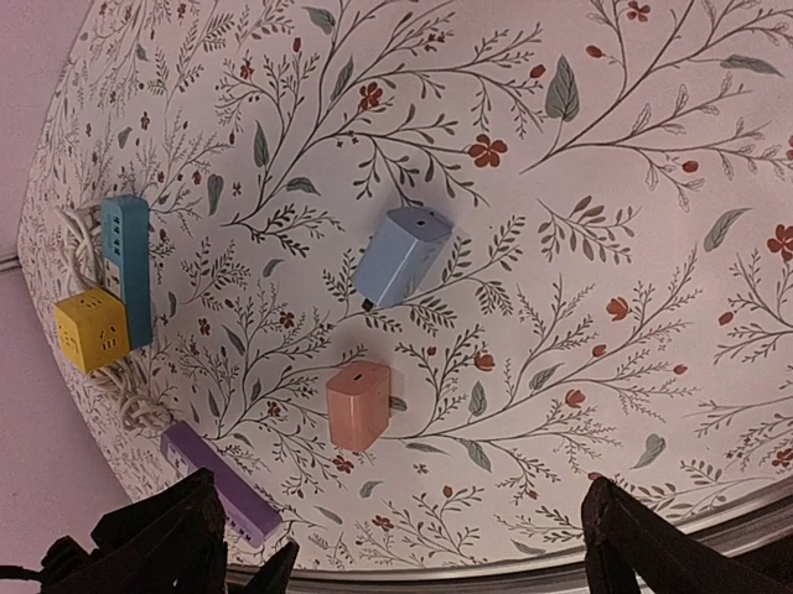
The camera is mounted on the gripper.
1. What distance is the pink plug from the camera at? Tell me briefly.
About 23.8 cm from the camera.
2. Please tell me the depth of the yellow-and-teal cube socket at x=125, y=213 as seen from the camera. Tell me briefly.
Maybe 32.5 cm.
3. I'd like the real length of the pink plug, please. Tell me briefly.
It's about 5.7 cm long.
